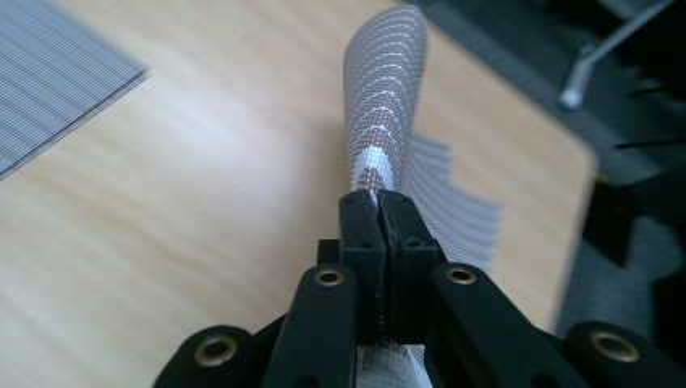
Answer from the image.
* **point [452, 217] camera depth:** 13.1 inches.
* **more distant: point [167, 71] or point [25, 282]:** Point [167, 71].
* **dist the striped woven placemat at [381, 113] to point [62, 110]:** 9.4 inches.
